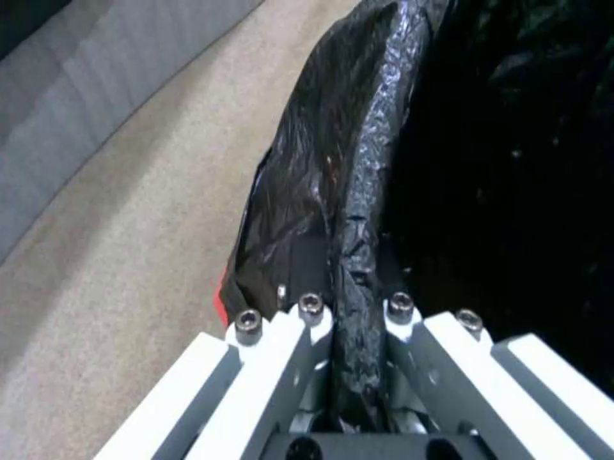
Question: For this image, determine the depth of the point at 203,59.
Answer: 25.2 inches

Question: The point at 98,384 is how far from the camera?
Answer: 14.7 inches

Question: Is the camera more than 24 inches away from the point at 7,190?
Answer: No

